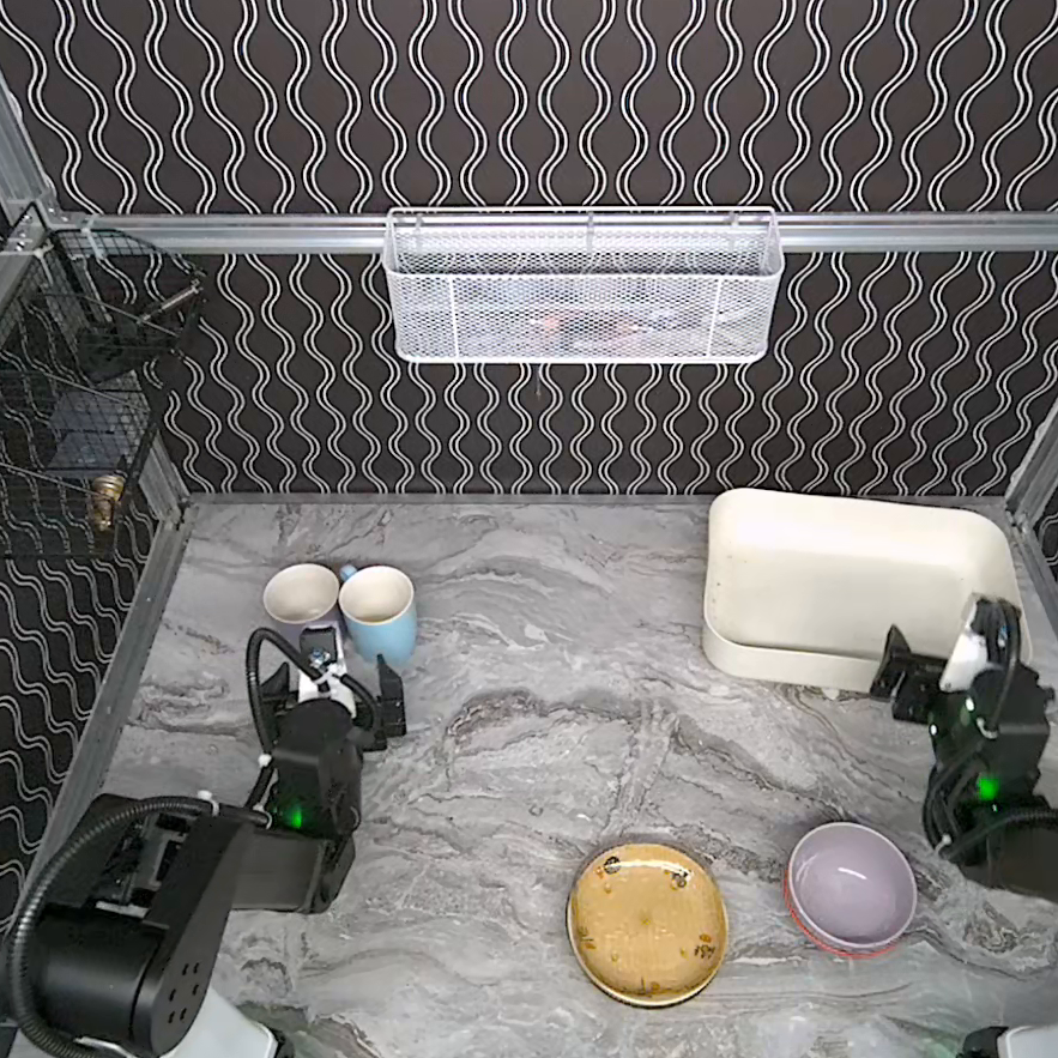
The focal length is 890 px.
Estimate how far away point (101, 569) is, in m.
1.095
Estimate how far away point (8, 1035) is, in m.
0.814
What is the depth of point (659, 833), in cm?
93.1
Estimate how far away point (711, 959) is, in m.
0.823
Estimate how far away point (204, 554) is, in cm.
117.3
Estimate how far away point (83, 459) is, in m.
0.866
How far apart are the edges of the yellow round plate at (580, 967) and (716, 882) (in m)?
0.152
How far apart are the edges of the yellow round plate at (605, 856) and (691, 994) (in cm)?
14.5
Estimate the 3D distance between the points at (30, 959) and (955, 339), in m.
1.092
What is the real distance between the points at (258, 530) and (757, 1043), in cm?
86.4
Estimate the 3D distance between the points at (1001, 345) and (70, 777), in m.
1.204
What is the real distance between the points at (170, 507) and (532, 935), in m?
0.777
